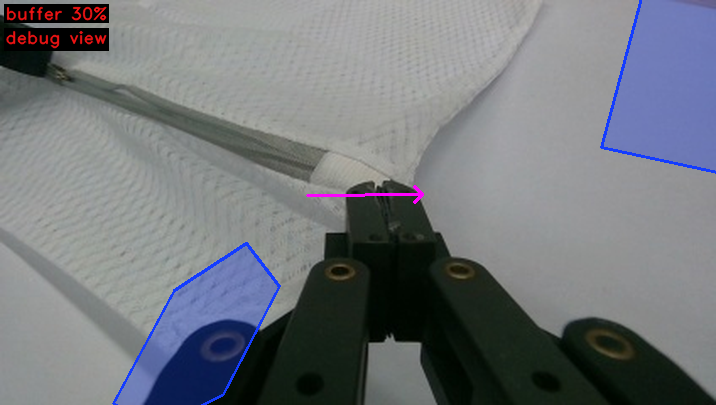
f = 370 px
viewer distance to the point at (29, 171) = 19.9 cm
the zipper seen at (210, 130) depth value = 20.4 cm
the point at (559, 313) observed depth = 14.5 cm
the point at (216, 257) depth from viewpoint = 16.2 cm
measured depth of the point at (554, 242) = 16.5 cm
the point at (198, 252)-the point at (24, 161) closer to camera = The point at (198, 252)
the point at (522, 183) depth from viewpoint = 18.7 cm
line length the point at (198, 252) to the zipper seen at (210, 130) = 7.5 cm
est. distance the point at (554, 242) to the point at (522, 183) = 3.6 cm
